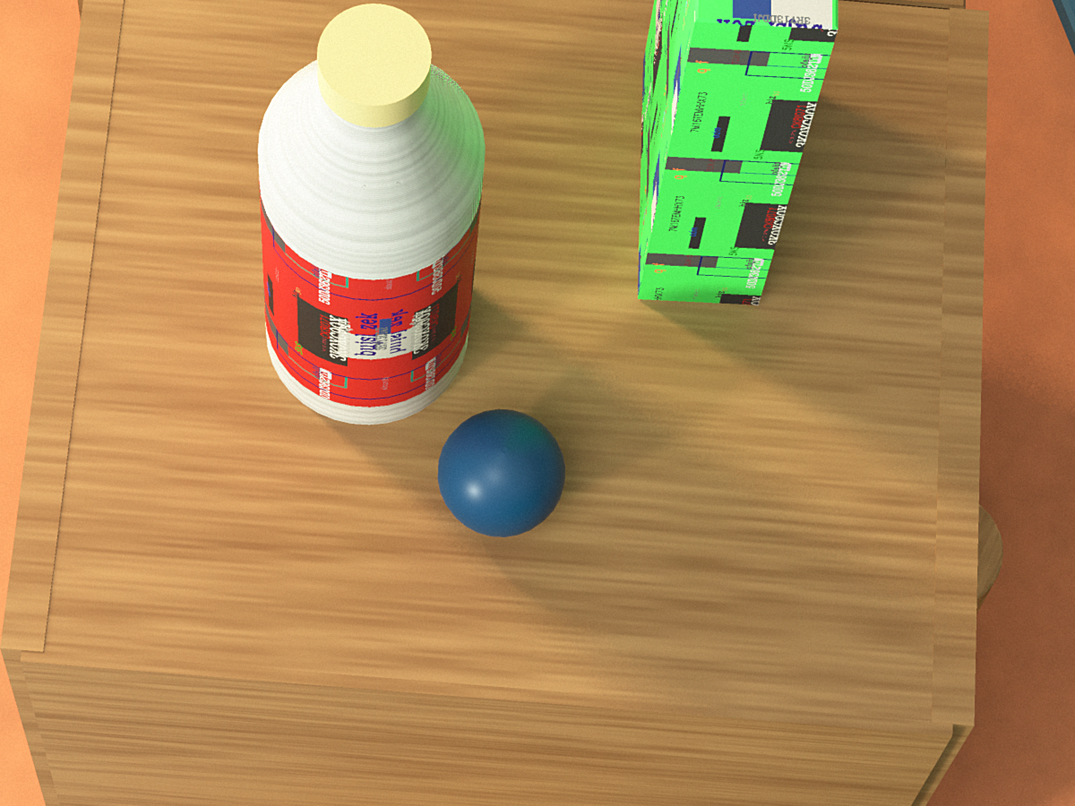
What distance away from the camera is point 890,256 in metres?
1.116

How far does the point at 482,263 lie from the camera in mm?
1107

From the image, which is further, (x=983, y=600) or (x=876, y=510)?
(x=983, y=600)

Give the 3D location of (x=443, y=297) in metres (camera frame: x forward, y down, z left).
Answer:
(1.015, -0.030, 0.027)

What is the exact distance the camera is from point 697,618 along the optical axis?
3.504 feet

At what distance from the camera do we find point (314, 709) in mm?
1078

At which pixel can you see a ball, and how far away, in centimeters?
[501, 473], 104.2 centimeters

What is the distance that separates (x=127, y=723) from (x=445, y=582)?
117 mm

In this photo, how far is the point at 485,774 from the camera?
44.61 inches

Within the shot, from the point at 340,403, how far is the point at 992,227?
1.515 feet

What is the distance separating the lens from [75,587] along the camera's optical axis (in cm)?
106.1

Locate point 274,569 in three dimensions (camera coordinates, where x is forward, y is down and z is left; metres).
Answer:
(1.066, 0.050, 0.080)

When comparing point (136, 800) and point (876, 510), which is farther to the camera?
point (136, 800)

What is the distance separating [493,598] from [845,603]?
0.108m

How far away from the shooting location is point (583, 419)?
3.576 feet

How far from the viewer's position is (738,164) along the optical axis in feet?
3.319

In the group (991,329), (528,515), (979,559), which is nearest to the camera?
(528,515)

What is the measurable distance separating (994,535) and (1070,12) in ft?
0.872
